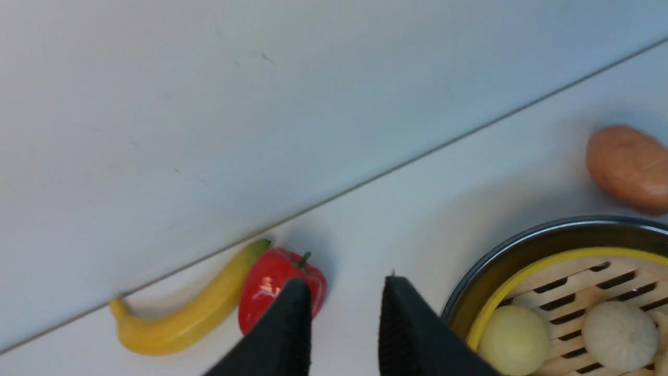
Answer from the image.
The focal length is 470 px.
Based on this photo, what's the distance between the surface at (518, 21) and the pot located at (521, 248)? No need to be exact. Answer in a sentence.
From the surface at (518, 21) to the pot located at (521, 248) it is 17 centimeters.
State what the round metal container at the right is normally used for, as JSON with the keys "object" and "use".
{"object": "round metal container", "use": "holding or cooking food"}
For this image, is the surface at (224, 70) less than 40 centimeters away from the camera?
yes
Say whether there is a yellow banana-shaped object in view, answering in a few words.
Yes, there is.
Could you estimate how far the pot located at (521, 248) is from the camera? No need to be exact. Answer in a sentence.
The range from the camera to the pot located at (521, 248) is 36 centimeters.
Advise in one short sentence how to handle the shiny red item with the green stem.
Grip it gently around its sides so its skin isn't bruised.
